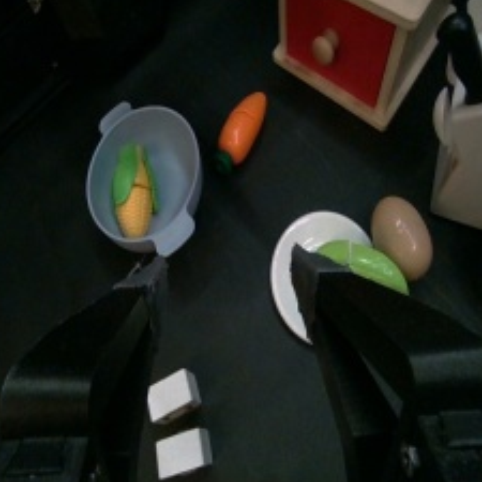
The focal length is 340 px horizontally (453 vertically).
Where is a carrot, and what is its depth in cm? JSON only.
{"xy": [245, 125], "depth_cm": 42.5}
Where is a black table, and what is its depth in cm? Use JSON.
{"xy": [67, 191], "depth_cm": 48.3}
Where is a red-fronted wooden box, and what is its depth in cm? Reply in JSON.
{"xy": [352, 37], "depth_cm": 37.8}
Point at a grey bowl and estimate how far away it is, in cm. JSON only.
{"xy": [176, 170], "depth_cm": 43.6}
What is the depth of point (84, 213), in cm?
46.0
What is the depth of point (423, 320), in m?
0.083
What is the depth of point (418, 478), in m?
0.071
